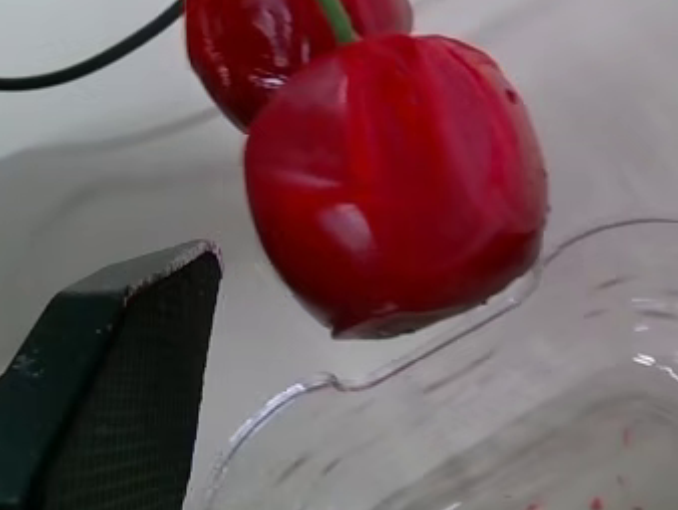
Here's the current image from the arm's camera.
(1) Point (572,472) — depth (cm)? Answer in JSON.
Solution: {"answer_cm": 22}
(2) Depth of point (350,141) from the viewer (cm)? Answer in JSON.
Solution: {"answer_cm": 7}
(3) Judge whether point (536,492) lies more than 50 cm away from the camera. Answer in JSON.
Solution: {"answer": false}
